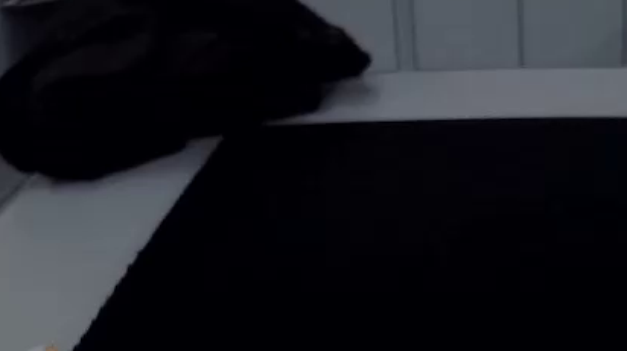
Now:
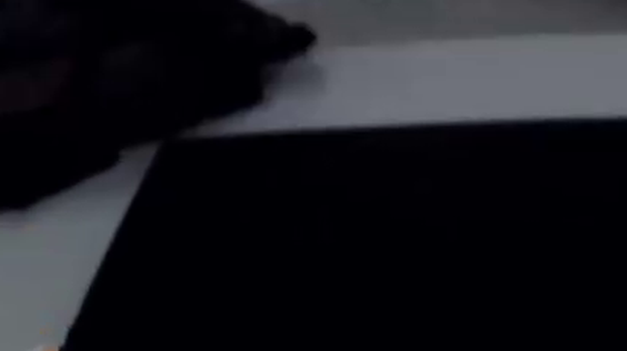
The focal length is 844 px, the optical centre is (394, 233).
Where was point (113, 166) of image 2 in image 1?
[179, 151]
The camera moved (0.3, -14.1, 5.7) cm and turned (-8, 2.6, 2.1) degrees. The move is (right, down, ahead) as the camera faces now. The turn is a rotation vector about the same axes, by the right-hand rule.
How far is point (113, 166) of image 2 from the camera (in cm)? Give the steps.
Match in image 1: (179, 151)
Lens distortion: too large to triangulate
Depth: about 81.9 cm
